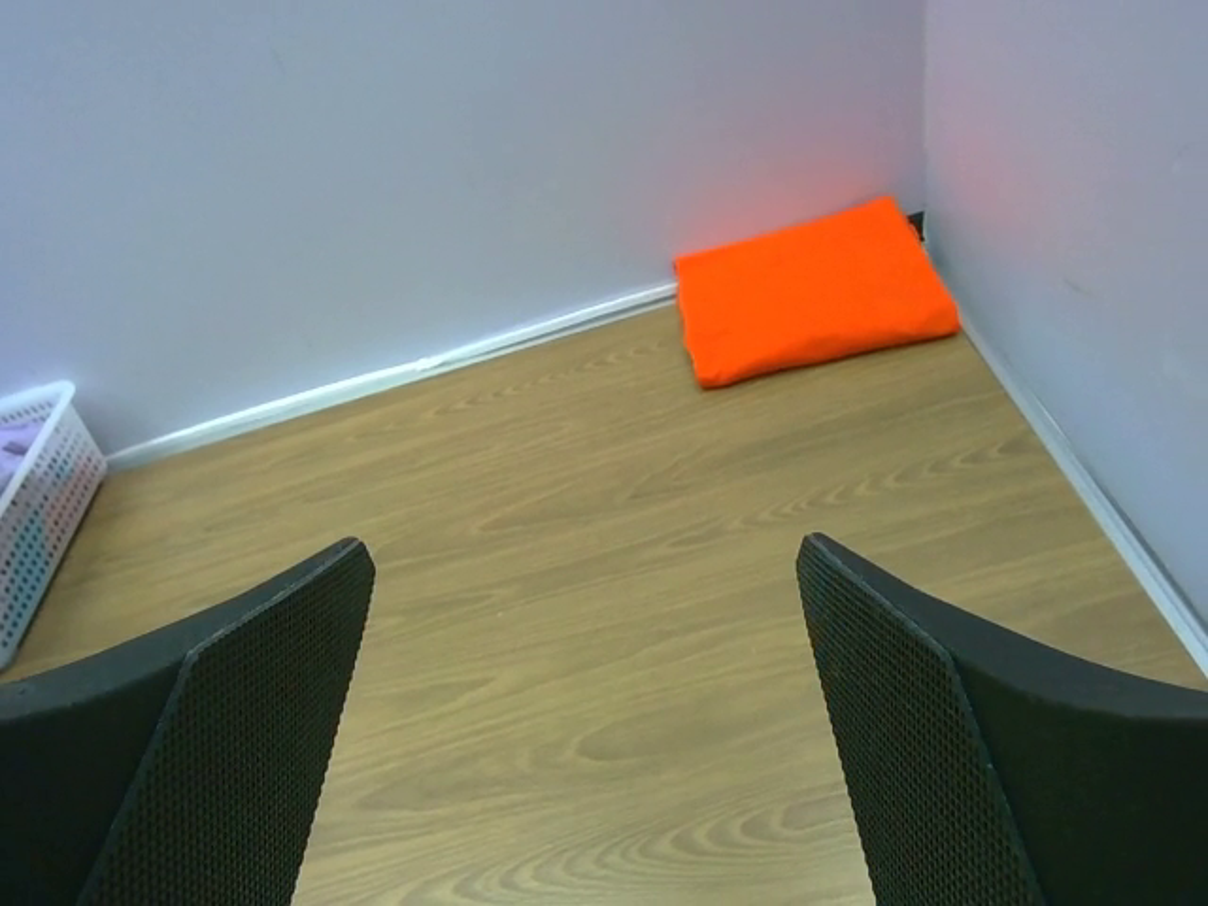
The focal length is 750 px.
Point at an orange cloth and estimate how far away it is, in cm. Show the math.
Pixel: (840, 284)
Edges: (684, 324), (930, 262)
Size in pixels = sqrt((930 - 684)**2 + (324 - 262)**2) = 254 px
True size ~ 22.8 cm
Depth = focal length * true size / size in pixels = 750 * 22.8 / 254 = 67.3 cm
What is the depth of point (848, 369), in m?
0.644
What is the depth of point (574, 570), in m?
0.577
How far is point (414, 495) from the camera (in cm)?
68.2
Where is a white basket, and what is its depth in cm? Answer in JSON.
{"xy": [48, 495], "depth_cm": 75.6}
